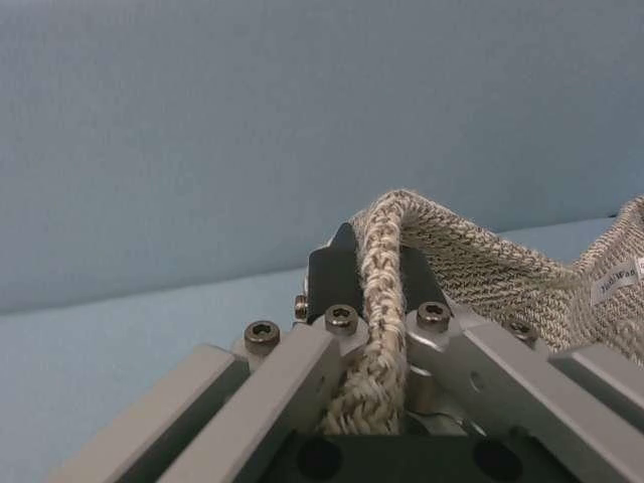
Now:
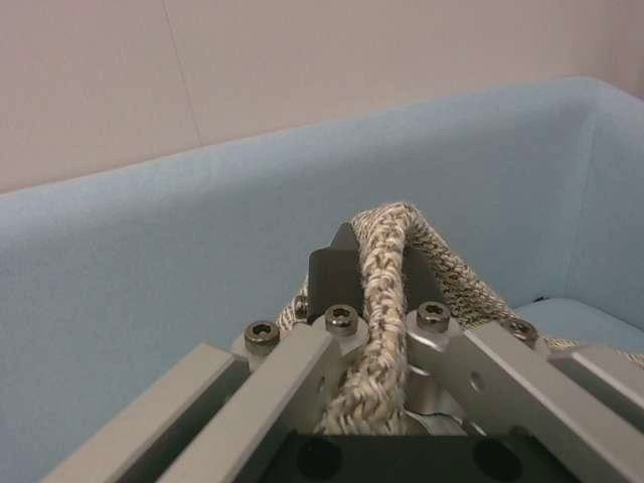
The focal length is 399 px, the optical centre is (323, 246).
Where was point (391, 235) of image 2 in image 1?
moved
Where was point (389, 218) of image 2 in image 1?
moved
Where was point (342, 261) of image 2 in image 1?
moved
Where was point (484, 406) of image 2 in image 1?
on the gripper
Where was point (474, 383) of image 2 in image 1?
on the gripper
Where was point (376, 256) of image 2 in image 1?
moved
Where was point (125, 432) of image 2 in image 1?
on the gripper
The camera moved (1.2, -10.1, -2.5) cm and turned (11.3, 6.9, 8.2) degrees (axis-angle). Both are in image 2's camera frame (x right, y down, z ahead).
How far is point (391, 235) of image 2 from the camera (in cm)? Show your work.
Same point in image 1: it moved, so can't triangulate
Depth by eye ≈ 16.9 cm
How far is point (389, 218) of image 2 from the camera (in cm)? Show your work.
Same point in image 1: it moved, so can't triangulate
Depth by eye ≈ 17.9 cm
